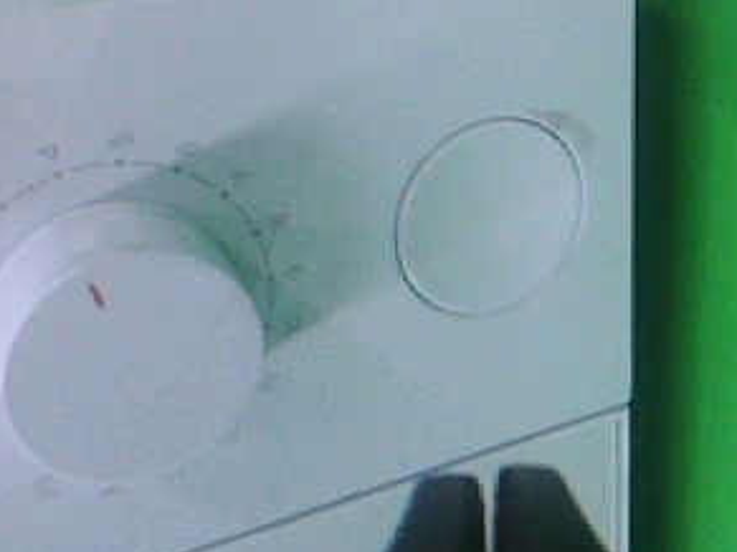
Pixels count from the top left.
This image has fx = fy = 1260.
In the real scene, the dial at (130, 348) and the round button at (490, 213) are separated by 7 centimeters, point to point.
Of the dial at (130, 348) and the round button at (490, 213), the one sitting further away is the round button.
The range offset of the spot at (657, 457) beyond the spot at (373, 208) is 7 centimeters.
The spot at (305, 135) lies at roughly 19 centimeters from the camera.
